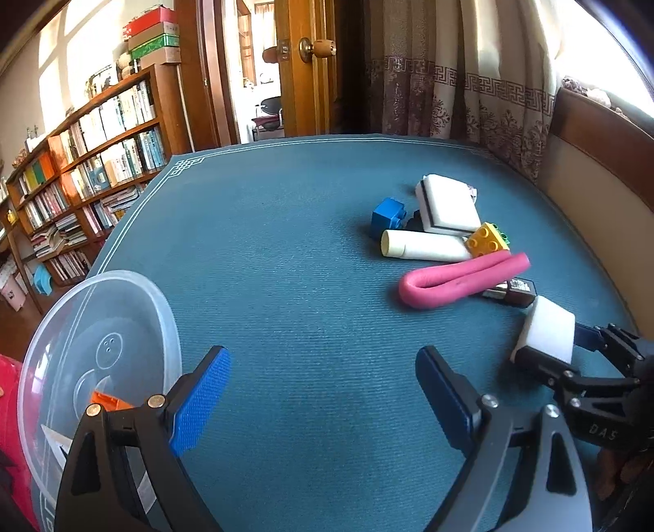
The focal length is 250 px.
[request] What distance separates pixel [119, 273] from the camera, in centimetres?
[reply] Approx. 16.9 centimetres.
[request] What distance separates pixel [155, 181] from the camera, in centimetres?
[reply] Approx. 38.6 centimetres.
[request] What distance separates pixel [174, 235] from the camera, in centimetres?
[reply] Approx. 26.1 centimetres.
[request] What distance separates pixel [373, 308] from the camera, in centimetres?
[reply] Approx. 18.4 centimetres.
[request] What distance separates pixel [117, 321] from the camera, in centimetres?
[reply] Approx. 17.4 centimetres.
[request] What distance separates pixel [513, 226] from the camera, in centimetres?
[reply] Approx. 25.3 centimetres.
